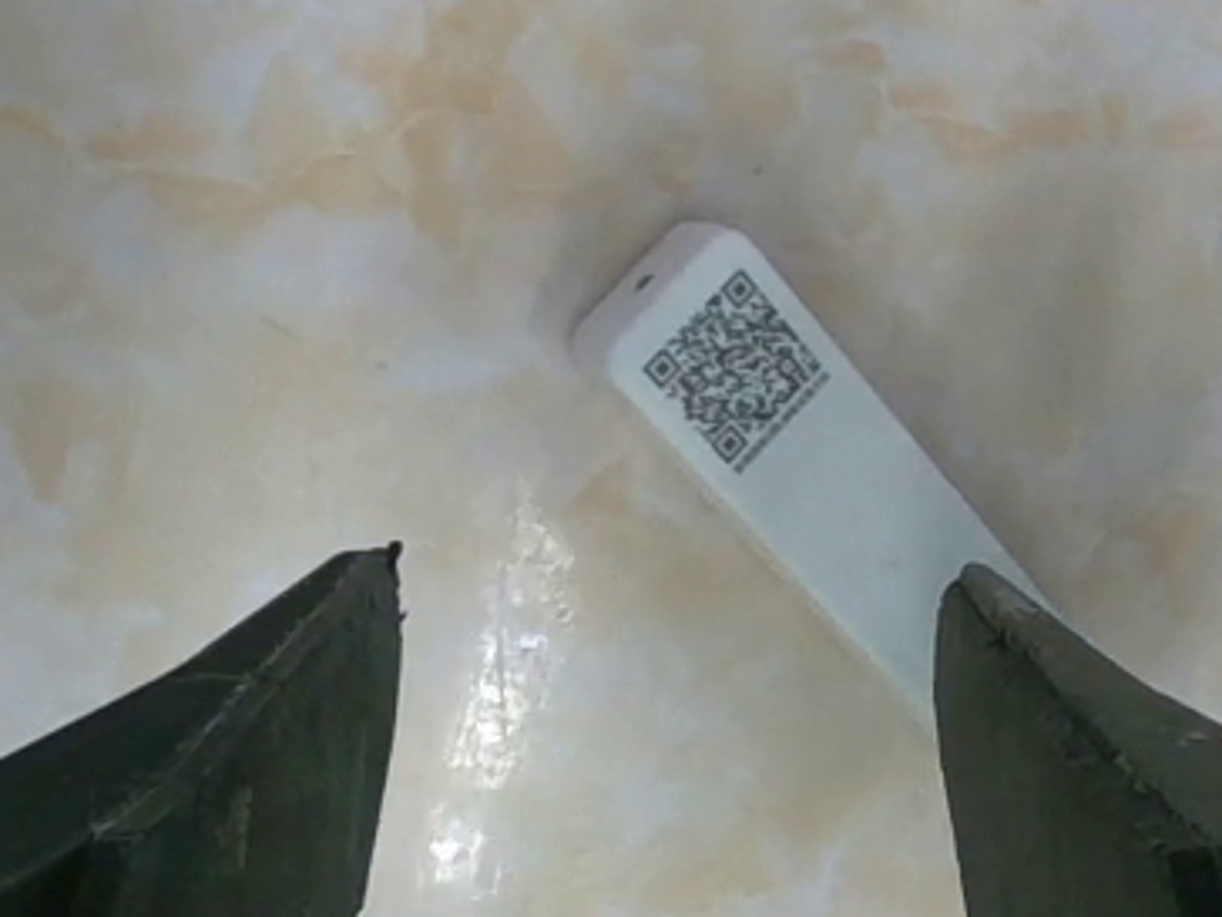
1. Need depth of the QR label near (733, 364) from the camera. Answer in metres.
That's 0.261 m.
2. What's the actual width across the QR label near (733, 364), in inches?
Something like 1.0 in.
